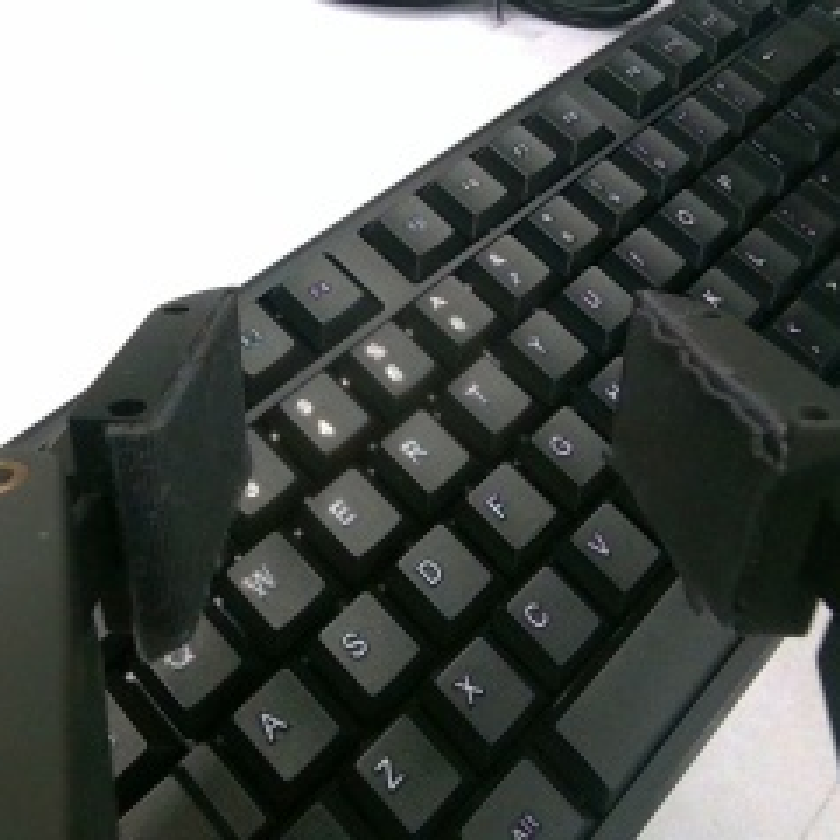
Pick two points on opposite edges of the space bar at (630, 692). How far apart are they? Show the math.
Physical size ≈ 1.5 cm
Endpoints: (602, 670), (671, 724)
Size in the image = √((671 - 602)² + (724 - 670)²) = 88 px
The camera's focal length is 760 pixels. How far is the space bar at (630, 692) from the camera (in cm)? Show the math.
Distance = focal length · physical size / size in the image = 760 · 1.5 / 88 = 13.0 cm
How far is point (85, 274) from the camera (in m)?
0.18
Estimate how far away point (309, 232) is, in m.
0.20
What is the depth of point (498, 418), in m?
0.15
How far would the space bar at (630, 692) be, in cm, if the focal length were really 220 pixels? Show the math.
Distance = focal length · physical size / size in the image = 220 · 1.5 / 88 = 3.8 cm
